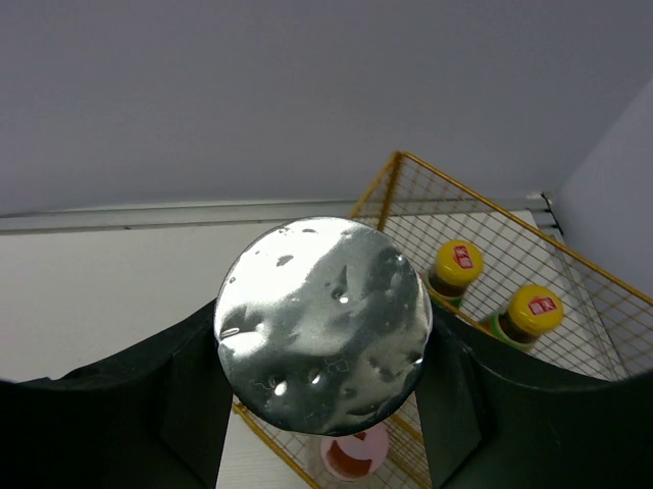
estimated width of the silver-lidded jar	5.3 cm
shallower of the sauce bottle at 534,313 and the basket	the sauce bottle
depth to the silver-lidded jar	10.0 cm
